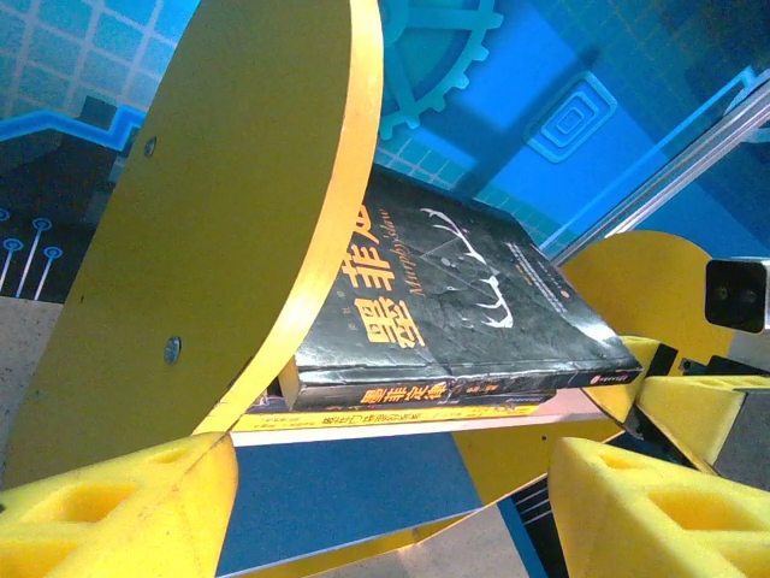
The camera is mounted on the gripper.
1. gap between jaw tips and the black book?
Approximately 13.1 cm
